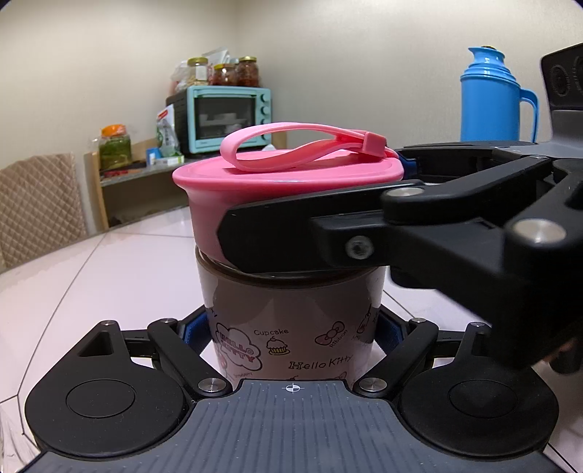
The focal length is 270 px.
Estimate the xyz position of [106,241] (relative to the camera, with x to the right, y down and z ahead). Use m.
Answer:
(-0.326, 0.002, 0.392)

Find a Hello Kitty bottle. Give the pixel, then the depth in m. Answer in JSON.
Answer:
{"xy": [292, 313], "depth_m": 0.080}

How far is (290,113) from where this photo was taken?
1.178 m

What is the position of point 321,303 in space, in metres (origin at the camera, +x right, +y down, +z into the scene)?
(0.008, 0.019, 0.080)

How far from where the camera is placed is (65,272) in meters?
0.284

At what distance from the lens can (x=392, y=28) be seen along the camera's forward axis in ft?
2.479

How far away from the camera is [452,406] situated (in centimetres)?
4.7

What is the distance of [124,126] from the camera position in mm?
891

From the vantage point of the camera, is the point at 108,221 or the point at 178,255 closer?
the point at 178,255

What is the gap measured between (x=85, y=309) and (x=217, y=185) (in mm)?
266

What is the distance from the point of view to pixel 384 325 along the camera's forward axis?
4.11 inches

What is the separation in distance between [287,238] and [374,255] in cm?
2.2

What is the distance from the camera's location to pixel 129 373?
0.192ft

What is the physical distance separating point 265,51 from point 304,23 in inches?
10.71

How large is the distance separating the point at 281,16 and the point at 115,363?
1497 millimetres

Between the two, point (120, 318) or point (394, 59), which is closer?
point (120, 318)

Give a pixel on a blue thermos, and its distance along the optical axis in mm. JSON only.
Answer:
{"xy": [492, 98], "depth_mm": 328}

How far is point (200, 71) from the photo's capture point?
0.937 m
